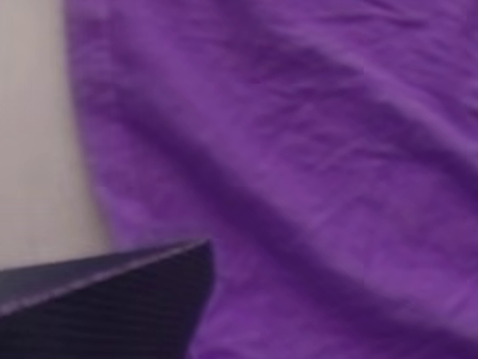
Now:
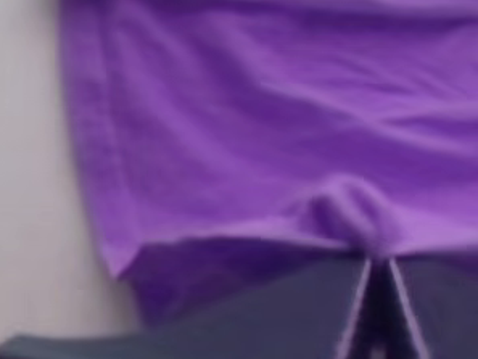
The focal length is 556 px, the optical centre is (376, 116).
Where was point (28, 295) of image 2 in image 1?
[31, 239]
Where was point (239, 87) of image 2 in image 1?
[245, 23]
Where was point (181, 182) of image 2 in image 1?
[183, 120]
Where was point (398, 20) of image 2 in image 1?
out of view
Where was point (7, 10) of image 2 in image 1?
out of view
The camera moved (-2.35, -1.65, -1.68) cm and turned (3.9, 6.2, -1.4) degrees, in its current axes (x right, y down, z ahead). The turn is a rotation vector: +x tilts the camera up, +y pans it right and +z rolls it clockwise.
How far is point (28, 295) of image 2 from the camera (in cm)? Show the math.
Match in image 1: (31, 239)
Lens distortion: too large to triangulate
Depth ~ 21.8 cm
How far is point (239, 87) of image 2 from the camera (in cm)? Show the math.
Match in image 1: (245, 23)
Lens distortion: small
Corrected for the turn = (245, 23) rotated by (-3.9, -6.2, 1.4) degrees = (183, 55)
Disparity in x = 183 - 239 = -56 px
Pixels from centre = 183 - 376 = -193 px
Depth = (focal length * move right - pixels from centre * move ahead) / disparity = (556 * (-2.35) - (-193) * (-1.68)) / (-56) = (-1306.6 - 324.24) / (-56) = -1630.84 / (-56) = 29.1 cm
